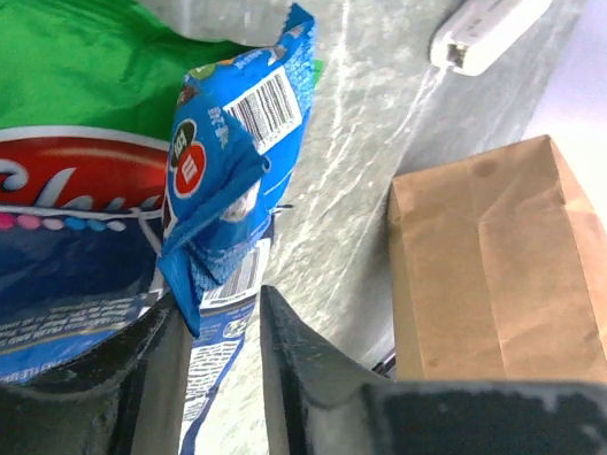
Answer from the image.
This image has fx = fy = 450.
1. Across, is the small blue packet bigger than 3 cm? Write 1 for yes and 0 for no.
1
2. How long is the small blue packet, as best you can tell in centimetres?
9.4 cm.
3. How far into the scene is the green Chuba bag, counting from the camera in centimetres?
11.7 cm.
4. How much distance separates the camera from the small blue packet in centimetres?
13.0 cm.
